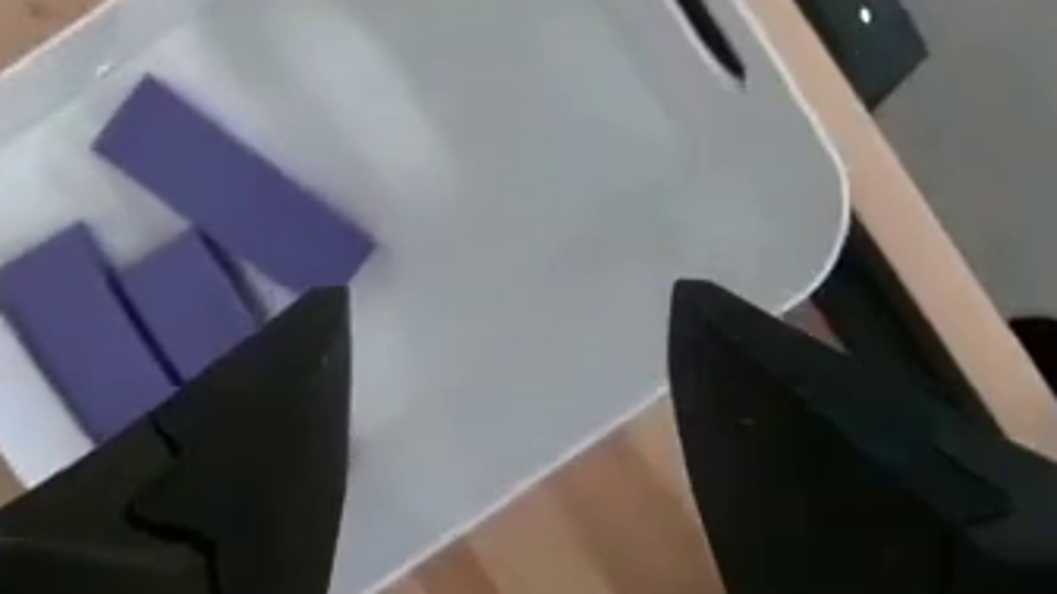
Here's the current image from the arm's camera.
1. Width of the purple block at pixel (275, 227) greater than 1.1 centimetres?
Yes
2. Please tell me how long the purple block at pixel (275, 227) is. No need to be exact. Write numbers in words.
Seven centimetres
3. How far is the purple block at pixel (275, 227) from the purple bar at pixel (177, 287)? No need to be exact. Write numbers in words.
Three centimetres
